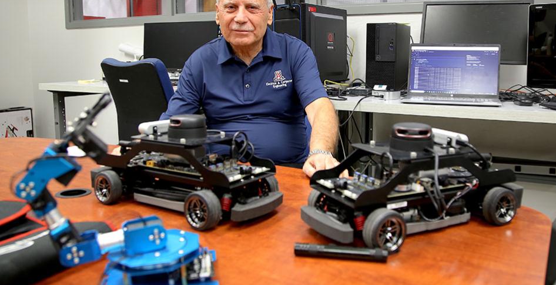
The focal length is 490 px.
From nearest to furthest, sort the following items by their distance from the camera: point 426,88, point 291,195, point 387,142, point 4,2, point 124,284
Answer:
point 124,284 < point 387,142 < point 291,195 < point 426,88 < point 4,2

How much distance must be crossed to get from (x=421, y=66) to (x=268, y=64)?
38.9 inches

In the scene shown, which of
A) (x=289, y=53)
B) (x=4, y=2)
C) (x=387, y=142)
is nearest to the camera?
(x=387, y=142)

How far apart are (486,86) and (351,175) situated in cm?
170

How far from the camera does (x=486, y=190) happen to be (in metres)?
0.91

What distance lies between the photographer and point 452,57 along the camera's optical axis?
2.44 m

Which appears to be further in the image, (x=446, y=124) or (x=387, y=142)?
(x=446, y=124)

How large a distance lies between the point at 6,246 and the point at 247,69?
125 cm

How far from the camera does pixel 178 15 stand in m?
3.94

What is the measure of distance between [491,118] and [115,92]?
6.16ft

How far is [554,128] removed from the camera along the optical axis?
109 inches

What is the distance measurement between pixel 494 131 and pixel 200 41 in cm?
208

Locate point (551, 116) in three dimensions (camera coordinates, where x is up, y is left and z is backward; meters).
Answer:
(0.11, -1.17, -2.05)

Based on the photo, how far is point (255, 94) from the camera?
73.6 inches

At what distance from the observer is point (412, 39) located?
9.98ft

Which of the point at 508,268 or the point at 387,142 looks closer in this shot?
the point at 508,268

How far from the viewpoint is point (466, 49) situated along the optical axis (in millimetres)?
2416

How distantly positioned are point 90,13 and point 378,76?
3.12 m

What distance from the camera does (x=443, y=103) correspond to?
7.60ft

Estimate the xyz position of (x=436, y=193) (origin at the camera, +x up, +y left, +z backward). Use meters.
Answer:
(-0.09, -0.28, -0.83)

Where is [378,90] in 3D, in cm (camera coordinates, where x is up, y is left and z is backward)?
(29, -55, -264)

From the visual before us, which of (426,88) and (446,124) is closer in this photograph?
(426,88)

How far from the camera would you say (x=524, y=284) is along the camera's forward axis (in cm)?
68
